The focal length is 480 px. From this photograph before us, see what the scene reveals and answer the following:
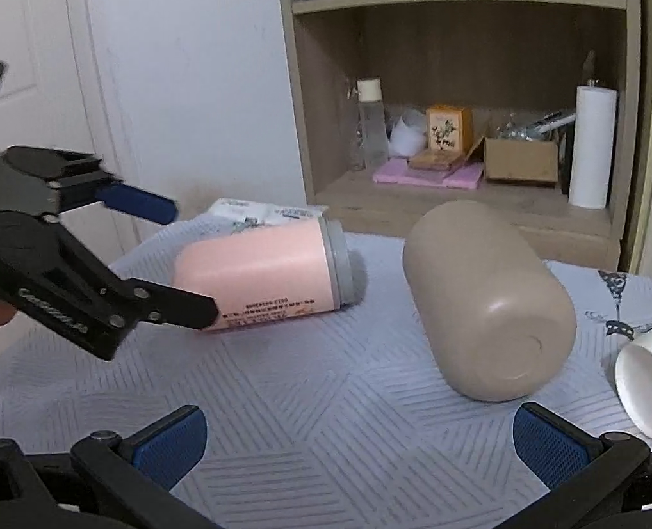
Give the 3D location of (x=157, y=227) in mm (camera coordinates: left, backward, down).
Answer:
(560, -1512, -128)

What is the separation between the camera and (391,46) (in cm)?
84.6

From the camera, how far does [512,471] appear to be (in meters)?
0.19

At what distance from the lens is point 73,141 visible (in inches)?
48.35

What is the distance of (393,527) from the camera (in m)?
0.18

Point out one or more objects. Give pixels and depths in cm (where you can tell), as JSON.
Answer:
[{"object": "white packet", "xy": [262, 213]}, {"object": "beige cup", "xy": [487, 306], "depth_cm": 20.5}, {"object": "pale blue patterned cloth", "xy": [301, 408], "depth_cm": 24.8}]

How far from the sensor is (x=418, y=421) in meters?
0.23

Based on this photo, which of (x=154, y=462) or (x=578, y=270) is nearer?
(x=154, y=462)

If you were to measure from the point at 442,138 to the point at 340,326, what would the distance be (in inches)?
23.42

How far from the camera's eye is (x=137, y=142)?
4.471 feet

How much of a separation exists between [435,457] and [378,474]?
0.095 feet

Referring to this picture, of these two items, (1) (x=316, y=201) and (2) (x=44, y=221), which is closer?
(2) (x=44, y=221)

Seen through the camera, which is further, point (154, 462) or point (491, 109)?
point (491, 109)

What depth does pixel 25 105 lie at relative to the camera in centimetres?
105.6

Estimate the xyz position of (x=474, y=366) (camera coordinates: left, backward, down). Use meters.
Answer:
(-0.070, -0.213, 0.048)

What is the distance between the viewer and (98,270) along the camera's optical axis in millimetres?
197

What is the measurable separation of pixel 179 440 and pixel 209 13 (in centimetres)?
119.8

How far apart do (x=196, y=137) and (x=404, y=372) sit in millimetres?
1162
